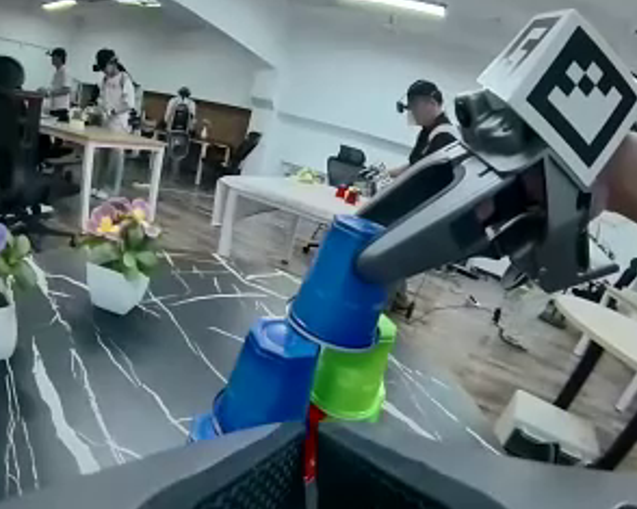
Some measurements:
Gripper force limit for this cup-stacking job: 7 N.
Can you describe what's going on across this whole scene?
A gripper with a black-and-white marker holds a blue cup at the top of a small stack of coloured cups on a dark table with white vein-like lines. Potted flowers stand on the left of the table. Behind it is a bright room with white tables, office chairs and several people, some wearing headsets.
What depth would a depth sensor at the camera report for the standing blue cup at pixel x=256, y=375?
0.19 m
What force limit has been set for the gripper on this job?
7 N
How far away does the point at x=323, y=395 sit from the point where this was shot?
0.26 m
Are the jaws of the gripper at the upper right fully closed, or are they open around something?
Open around a cup
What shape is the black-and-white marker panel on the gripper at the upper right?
Square
